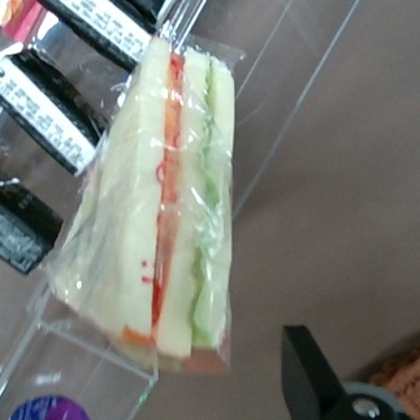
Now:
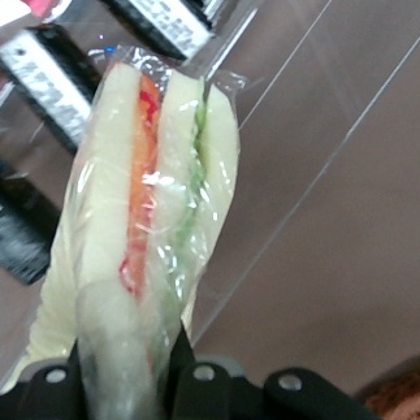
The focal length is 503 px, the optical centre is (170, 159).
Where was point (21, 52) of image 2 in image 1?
[1, 74]
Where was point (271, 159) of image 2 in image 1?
[249, 155]
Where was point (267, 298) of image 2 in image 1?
[261, 286]
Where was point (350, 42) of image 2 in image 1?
[310, 41]
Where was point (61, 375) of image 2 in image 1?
on the gripper
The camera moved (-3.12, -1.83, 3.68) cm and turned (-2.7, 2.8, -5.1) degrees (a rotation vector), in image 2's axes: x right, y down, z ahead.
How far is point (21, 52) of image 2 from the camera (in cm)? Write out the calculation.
Same point in image 1: (1, 74)
Lens distortion: small
Corrected for the turn = (1, 74) rotated by (2.7, -2.8, 5.1) degrees = (-19, 31)
Shift in x = -19 - 21 = -40 px
Pixels from centre = -19 - 170 = -189 px
Depth = (focal length × move right - pixels from centre × move ahead) / shift = (503 × (-3.12) - (-189) × 3.68) / (-40) = (-1569.36 - (-695.52)) / (-40) = -873.84 / (-40) = 21.8 cm
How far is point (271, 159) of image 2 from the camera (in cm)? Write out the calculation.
Same point in image 1: (249, 155)
Lens distortion: small
Corrected for the turn = (249, 155) rotated by (2.7, -2.8, 5.1) degrees = (225, 137)
Shift in x = 225 - 271 = -46 px
Pixels from centre = 225 - 170 = 55 px
Depth = (focal length × move right - pixels from centre × move ahead) / shift = (503 × (-3.12) - 55 × 3.68) / (-46) = (-1569.36 - 202.4) / (-46) = -1771.76 / (-46) = 38.5 cm
